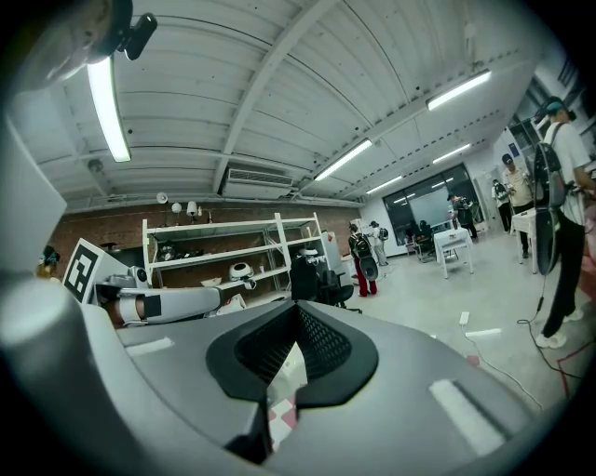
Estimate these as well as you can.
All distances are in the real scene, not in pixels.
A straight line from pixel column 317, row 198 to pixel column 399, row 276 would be two hundred eighty-four centimetres long.
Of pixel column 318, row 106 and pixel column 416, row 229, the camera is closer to pixel column 318, row 106.
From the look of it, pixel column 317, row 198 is three hundred sixty-three centimetres from the camera.
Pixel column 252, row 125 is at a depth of one hundred fifty-two centimetres.
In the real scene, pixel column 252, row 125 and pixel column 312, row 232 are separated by two hundred forty-four centimetres, point to point.
